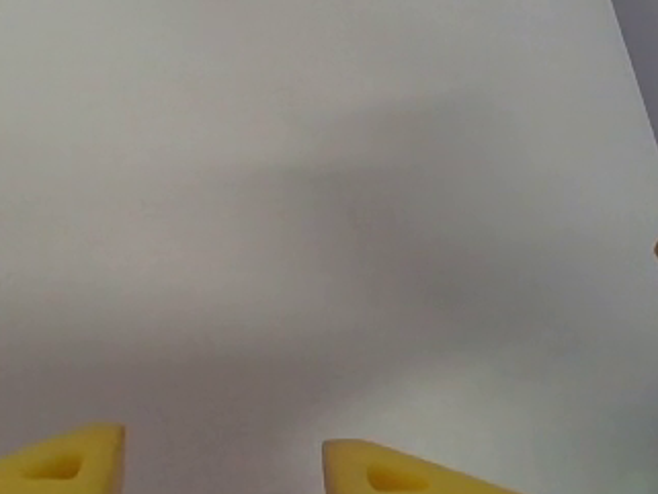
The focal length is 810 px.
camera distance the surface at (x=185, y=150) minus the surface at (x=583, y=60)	-0.284 m
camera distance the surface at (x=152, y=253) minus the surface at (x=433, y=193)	-0.119 m
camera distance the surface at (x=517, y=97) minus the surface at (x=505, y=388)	0.083 m
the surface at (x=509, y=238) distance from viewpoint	0.369 m
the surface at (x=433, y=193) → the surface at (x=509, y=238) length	0.059 m
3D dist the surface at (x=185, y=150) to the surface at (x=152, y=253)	0.034 m
